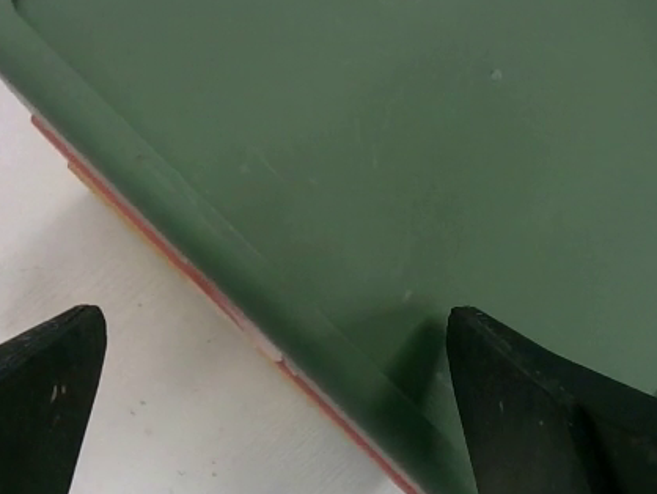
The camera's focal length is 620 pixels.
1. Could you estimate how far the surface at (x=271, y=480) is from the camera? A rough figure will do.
14in
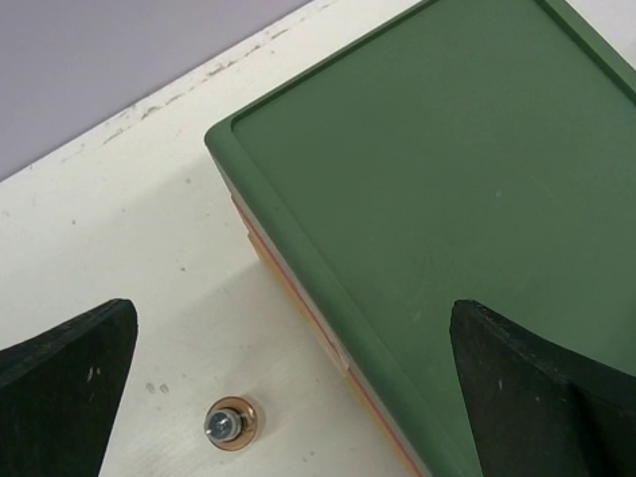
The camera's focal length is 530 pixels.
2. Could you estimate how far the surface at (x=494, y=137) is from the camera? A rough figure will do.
9in
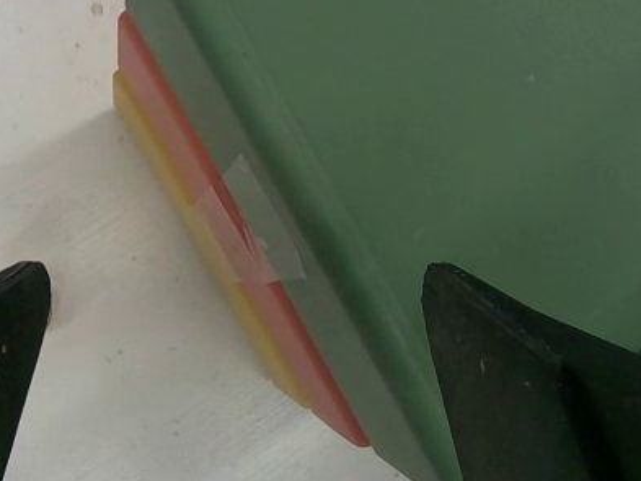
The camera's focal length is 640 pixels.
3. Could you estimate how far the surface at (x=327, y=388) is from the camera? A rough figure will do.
10in
